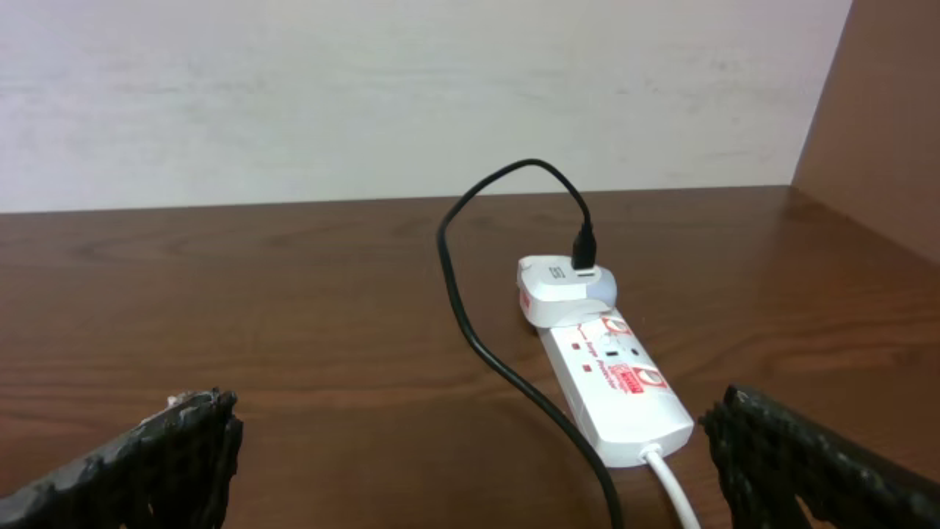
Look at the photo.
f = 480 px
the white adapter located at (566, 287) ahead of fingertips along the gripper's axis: 24 cm.
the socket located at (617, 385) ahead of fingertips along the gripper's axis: 17 cm.
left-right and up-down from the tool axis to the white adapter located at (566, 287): 7 cm to the right; 9 cm down.
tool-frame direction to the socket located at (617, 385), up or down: Down.
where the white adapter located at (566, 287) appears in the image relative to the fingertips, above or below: Above.
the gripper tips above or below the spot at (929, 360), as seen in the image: Below.
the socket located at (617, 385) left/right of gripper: Right.
